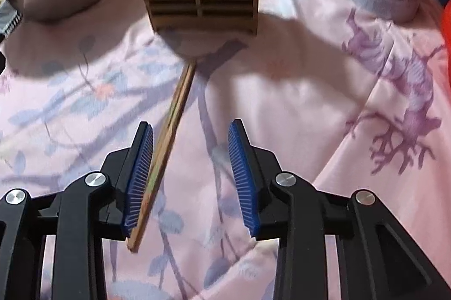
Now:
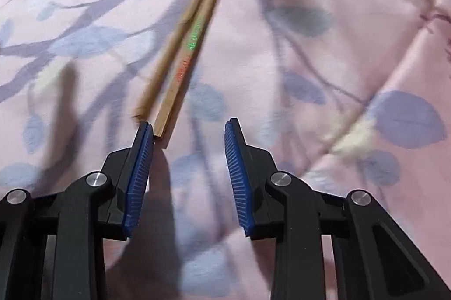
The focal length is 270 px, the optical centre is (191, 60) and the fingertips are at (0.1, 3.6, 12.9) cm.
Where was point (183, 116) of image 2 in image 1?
[156, 231]
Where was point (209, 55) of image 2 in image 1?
[170, 188]
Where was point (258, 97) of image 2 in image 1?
[203, 217]
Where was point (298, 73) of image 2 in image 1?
[230, 198]
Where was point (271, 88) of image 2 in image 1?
[211, 211]
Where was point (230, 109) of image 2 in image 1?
[186, 226]
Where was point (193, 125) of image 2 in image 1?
[163, 237]
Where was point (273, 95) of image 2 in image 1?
[212, 215]
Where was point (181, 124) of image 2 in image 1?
[154, 237]
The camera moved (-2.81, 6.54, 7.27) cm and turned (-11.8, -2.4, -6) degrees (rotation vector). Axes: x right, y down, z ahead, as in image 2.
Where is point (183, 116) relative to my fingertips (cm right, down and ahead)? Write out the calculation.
Same point in image 1: (156, 231)
Lens distortion: too large to triangulate
Estimated depth: about 13.6 cm
Right of the camera = (x - centre x) * depth / focal length = (183 - 191) * 13.6 / 270 = -0.4 cm
Down from the camera = (y - centre y) * depth / focal length = (116 - 60) * 13.6 / 270 = 2.8 cm
From the fingertips = (right, down, depth) - fingertips = (-0.4, 2.8, 13.6) - (0.1, 3.6, 12.9) = (-0.5, -0.8, 0.7) cm
Between the fingers? maybe
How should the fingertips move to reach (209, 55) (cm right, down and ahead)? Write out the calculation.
Same point in image 1: (170, 188)
Lens distortion: too large to triangulate
Estimated depth: about 15.6 cm
Right of the camera = (x - centre x) * depth / focal length = (209 - 191) * 15.6 / 270 = 1.0 cm
Down from the camera = (y - centre y) * depth / focal length = (55 - 60) * 15.6 / 270 = -0.3 cm
From the fingertips = (right, down, depth) - fingertips = (1.0, -0.3, 15.6) - (0.1, 3.6, 12.9) = (0.9, -3.9, 2.7) cm
Between the fingers? no
